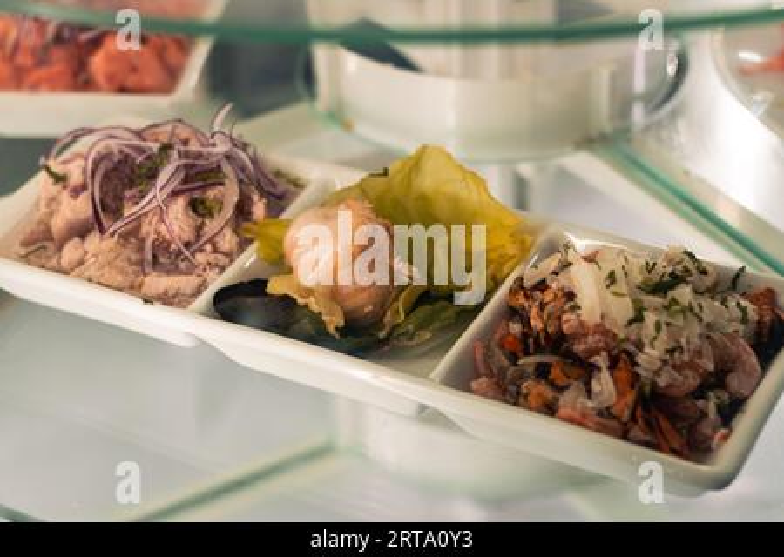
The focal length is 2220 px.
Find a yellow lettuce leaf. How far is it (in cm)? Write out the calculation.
Position in the image: (445, 204)
Edges: (370, 174), (528, 246)
Size in the image = sqrt((528 - 370)^2 + (246 - 174)^2) = 174 px
Real size: about 5.5 cm
Depth = focal length * real size / size in the image = 2220 * 5.5 / 174 = 70.2 cm
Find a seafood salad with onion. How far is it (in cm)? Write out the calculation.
Position in the image: (148, 208)
Edges: (27, 225), (298, 187)
Size in the image = sqrt((298 - 27)^2 + (225 - 187)^2) = 274 px
Real size: about 8.9 cm
Depth = focal length * real size / size in the image = 2220 * 8.9 / 274 = 72.1 cm
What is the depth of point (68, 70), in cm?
83.9
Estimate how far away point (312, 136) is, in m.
0.810
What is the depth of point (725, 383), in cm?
64.0
